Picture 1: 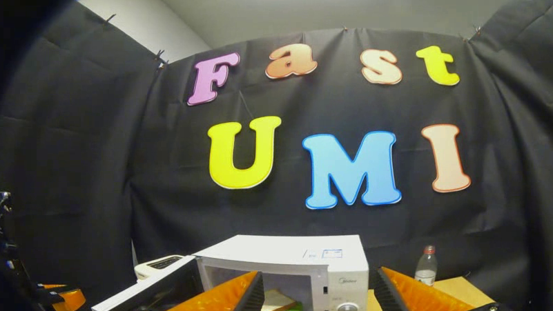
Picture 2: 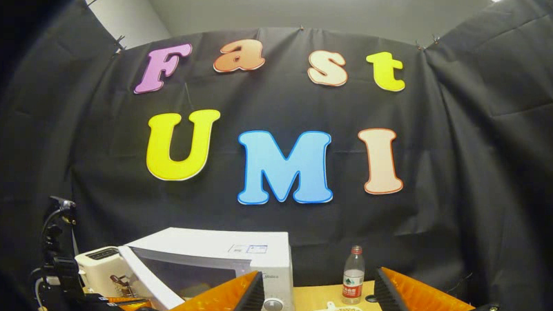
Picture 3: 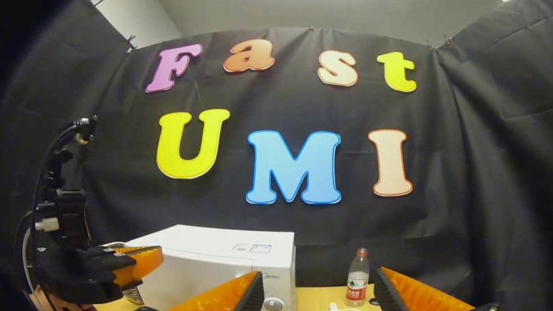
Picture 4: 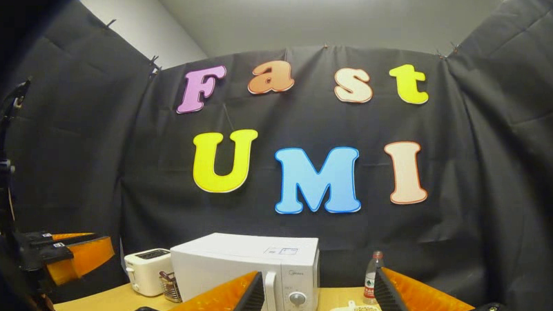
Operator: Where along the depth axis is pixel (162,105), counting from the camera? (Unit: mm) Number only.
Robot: 1177
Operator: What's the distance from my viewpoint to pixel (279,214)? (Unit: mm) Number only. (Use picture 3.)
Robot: 740
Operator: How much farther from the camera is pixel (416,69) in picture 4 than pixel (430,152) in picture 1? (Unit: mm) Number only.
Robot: 266
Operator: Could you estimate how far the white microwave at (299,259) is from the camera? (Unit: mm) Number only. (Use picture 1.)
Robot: 419
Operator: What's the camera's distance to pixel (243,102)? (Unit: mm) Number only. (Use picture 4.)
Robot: 1051
